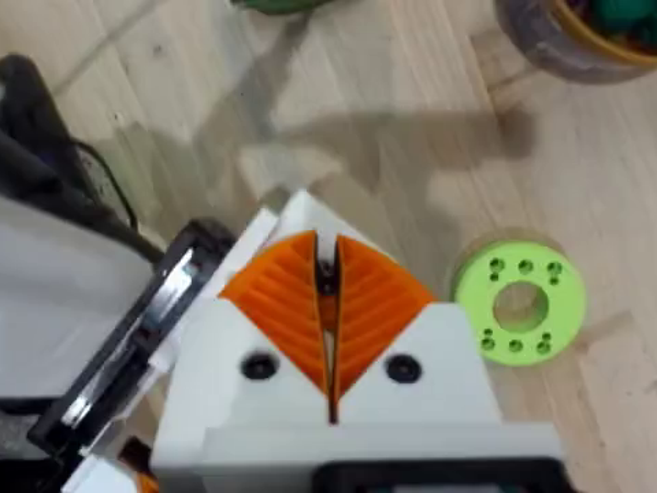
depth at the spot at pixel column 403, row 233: 36.5 cm
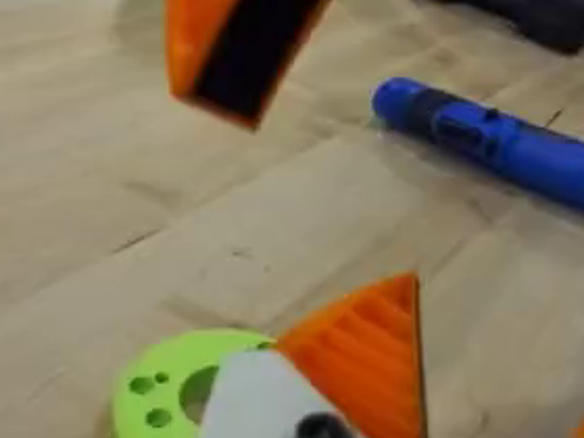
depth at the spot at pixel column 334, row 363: 15.8 cm
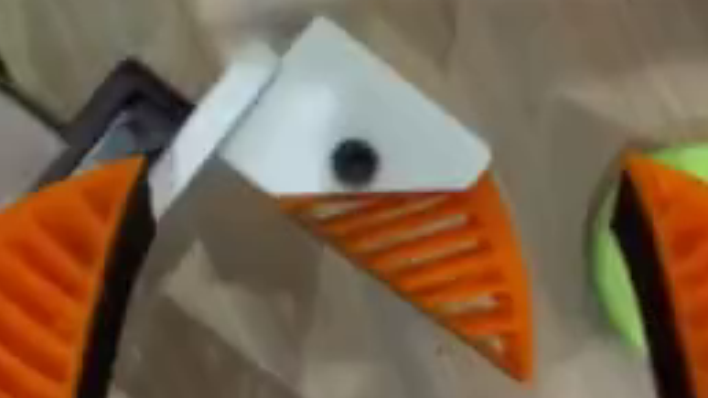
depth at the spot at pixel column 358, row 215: 24.2 cm
